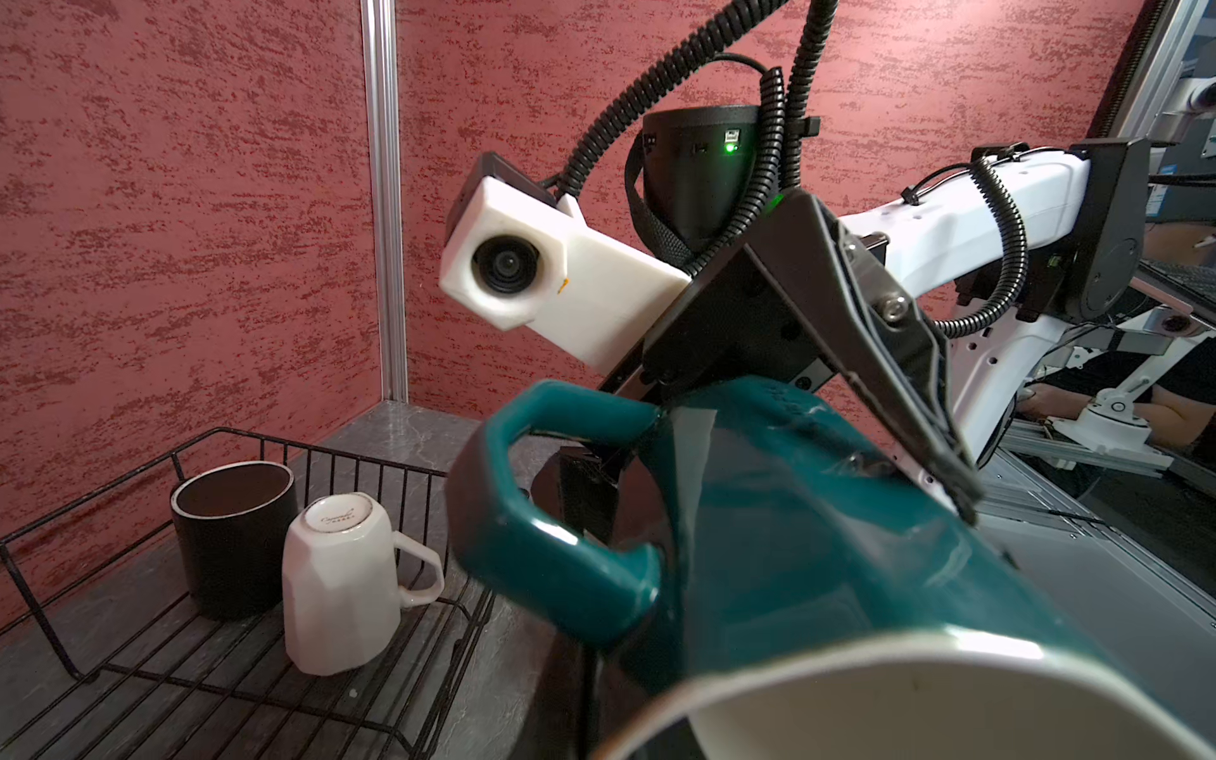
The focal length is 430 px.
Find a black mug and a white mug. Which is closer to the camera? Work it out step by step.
Black mug: pixel (234, 505), depth ≈ 36.2 cm
White mug: pixel (344, 597), depth ≈ 31.9 cm
Depths: 31.9 < 36.2
Closer: white mug
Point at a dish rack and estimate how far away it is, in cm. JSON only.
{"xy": [196, 687], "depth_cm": 32.5}
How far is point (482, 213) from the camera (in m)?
0.118
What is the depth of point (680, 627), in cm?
5.6
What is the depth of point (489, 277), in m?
0.132
